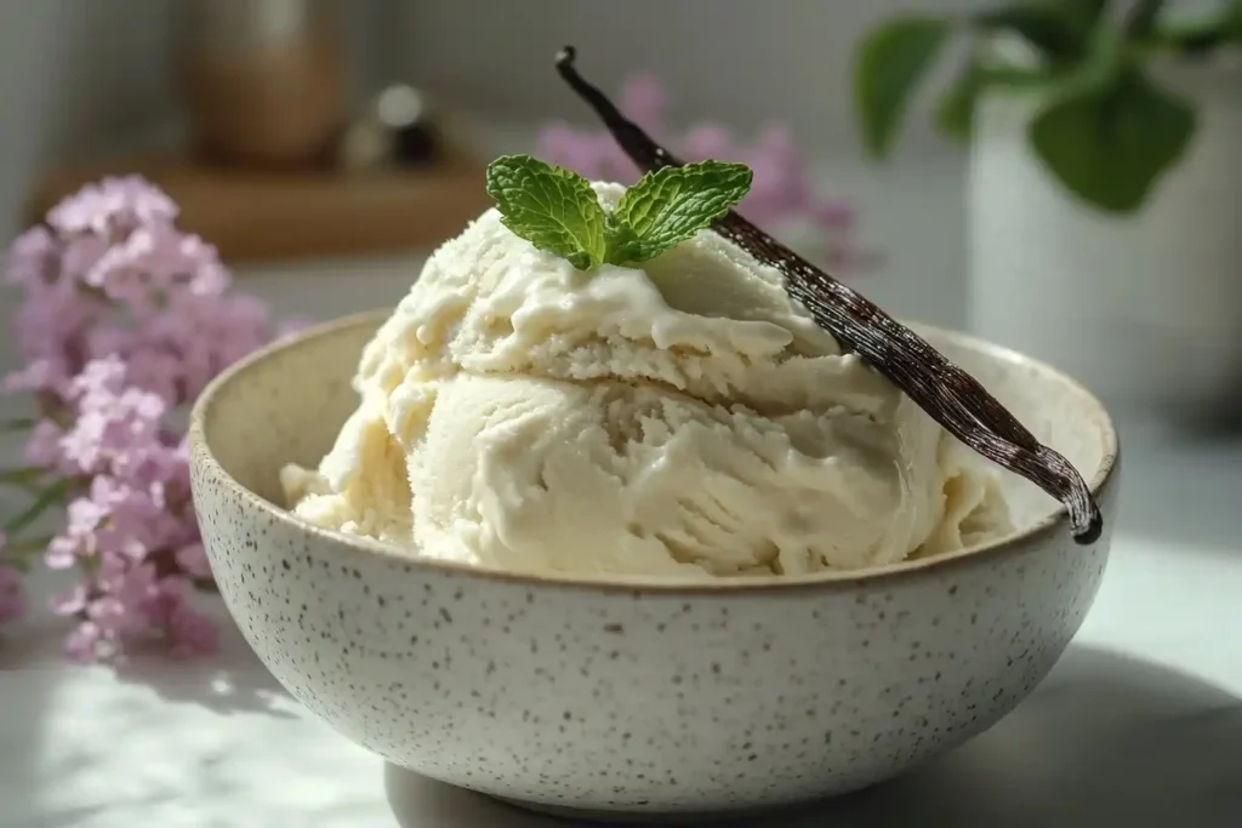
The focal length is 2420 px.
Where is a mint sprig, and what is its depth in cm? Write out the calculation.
Location: (621, 229)
Endpoints: (500, 210), (742, 198)
Size in pixels = √((742 − 500)² + (210 − 198)²) = 242 px
Real size ≈ 3.7 cm
Distance = focal length × real size ÷ size in pixels = 2420 × 3.7 ÷ 242 = 37.0 cm
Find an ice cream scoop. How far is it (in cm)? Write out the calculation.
Location: (636, 422)
Endpoints: (358, 387), (989, 477)
Size in pixels = √((989 − 358)² + (477 − 387)²) = 637 px
Real size ≈ 9.5 cm
Distance = focal length × real size ÷ size in pixels = 2420 × 9.5 ÷ 637 = 36.1 cm
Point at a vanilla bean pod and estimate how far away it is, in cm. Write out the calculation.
Location: (881, 338)
Endpoints: (557, 69), (1100, 524)
Size in pixels = √((1100 − 557)² + (524 − 69)²) = 708 px
Real size ≈ 10.7 cm
Distance = focal length × real size ÷ size in pixels = 2420 × 10.7 ÷ 708 = 36.6 cm
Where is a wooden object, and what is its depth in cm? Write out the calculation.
Location: (300, 203)
Endpoints: (35, 192), (482, 210)
Size in pixels = √((482 − 35)² + (210 − 192)²) = 447 px
Real size ≈ 12.4 cm
Distance = focal length × real size ÷ size in pixels = 2420 × 12.4 ÷ 447 = 67.1 cm
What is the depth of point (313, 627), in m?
0.338
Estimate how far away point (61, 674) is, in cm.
41.0
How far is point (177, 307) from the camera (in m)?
0.462
